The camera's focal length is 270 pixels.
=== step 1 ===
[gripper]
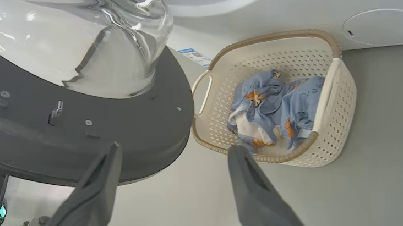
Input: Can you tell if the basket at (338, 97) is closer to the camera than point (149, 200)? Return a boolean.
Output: True
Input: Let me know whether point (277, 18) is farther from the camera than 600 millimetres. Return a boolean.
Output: False
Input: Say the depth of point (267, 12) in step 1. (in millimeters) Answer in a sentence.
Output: Looking through the camera, point (267, 12) in step 1 is about 453 millimetres away.
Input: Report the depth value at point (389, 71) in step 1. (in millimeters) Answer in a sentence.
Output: Relative to the camera, point (389, 71) in step 1 sits at a depth of 470 millimetres.
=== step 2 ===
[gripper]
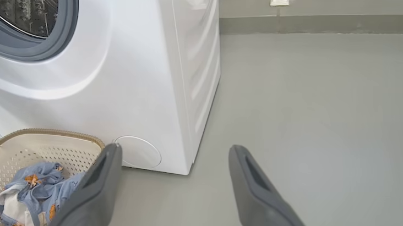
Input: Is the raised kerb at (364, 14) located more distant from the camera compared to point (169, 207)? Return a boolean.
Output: True
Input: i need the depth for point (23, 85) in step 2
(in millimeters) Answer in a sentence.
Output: The estimated depth of point (23, 85) in step 2 from the camera is 517 millimetres.
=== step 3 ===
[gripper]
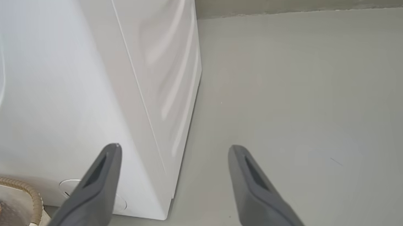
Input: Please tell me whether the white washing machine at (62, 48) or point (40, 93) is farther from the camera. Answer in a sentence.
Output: Of the white washing machine at (62, 48) and point (40, 93), the one with the larger depth is point (40, 93).
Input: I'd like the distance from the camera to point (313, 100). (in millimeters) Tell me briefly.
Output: The image puts point (313, 100) at a depth of 604 millimetres.
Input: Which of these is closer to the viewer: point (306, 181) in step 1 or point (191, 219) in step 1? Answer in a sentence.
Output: Comparing point (306, 181) in step 1 with point (191, 219) in step 1, the nearer to the camera is point (306, 181) in step 1.
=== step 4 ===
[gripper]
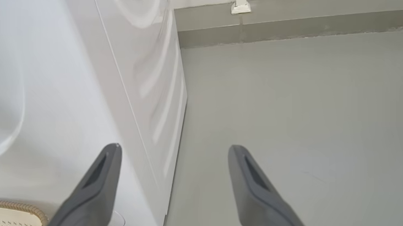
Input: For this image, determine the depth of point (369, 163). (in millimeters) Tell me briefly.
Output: Looking through the camera, point (369, 163) is about 557 millimetres away.
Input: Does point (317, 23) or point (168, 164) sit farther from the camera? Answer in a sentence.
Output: Comparing how far point (317, 23) and point (168, 164) are from the camera, the farther is point (317, 23).
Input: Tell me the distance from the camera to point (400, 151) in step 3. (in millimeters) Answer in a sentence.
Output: Measured from the camera, point (400, 151) in step 3 is 492 millimetres away.
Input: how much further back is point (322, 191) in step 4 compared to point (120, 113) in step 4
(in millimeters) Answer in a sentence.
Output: Along the optical axis, point (322, 191) in step 4 is offset behind point (120, 113) in step 4 by 211 millimetres.
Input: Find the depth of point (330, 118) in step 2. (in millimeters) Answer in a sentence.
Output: Point (330, 118) in step 2 appears at a camera distance of 705 millimetres.
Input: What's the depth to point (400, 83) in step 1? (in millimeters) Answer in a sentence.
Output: Measured from the camera, point (400, 83) in step 1 is 453 millimetres away.
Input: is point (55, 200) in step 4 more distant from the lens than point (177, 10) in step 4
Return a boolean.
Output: False
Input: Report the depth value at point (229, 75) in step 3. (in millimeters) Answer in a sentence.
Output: The camera is separated from point (229, 75) in step 3 by 703 millimetres.
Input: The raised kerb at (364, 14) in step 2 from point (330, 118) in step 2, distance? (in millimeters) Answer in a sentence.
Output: distance from the raised kerb at (364, 14) in step 2 to point (330, 118) in step 2 is roughly 518 millimetres
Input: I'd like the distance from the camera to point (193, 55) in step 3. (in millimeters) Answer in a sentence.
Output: Point (193, 55) in step 3 lies at roughly 591 millimetres from the camera.
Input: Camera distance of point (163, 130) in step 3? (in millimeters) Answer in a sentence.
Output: The distance from the camera to point (163, 130) in step 3 is 384 millimetres.
